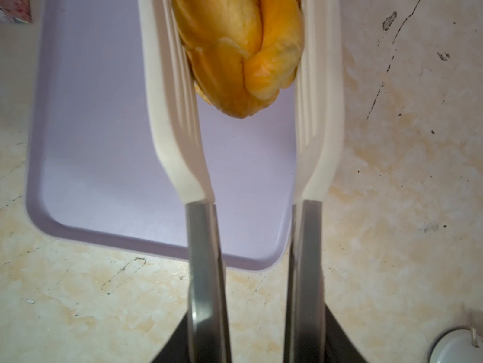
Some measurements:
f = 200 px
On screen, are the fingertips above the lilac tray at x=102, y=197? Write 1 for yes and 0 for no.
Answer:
0
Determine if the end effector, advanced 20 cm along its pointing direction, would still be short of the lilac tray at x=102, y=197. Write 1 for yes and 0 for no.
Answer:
0
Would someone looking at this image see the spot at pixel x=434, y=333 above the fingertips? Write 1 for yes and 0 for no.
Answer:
0
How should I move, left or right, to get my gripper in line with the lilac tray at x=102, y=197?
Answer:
left
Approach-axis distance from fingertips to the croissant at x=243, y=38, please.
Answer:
1.3 in
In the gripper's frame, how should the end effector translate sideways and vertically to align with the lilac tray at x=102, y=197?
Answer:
left: 6.2 in, then down: 1.0 in
